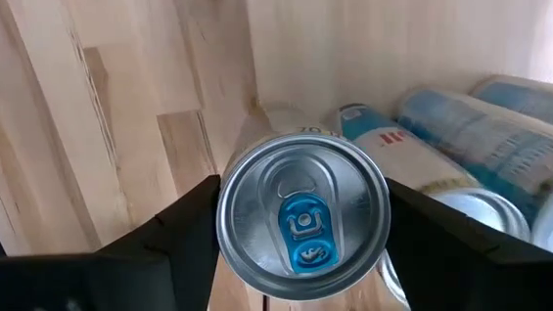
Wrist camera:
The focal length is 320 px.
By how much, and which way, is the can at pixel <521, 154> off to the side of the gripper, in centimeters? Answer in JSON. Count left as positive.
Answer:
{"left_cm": -8.8}
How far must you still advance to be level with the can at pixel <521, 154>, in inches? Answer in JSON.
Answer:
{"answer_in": 0.8}
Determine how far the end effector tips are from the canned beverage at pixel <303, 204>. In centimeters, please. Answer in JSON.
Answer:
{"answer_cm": 2.0}
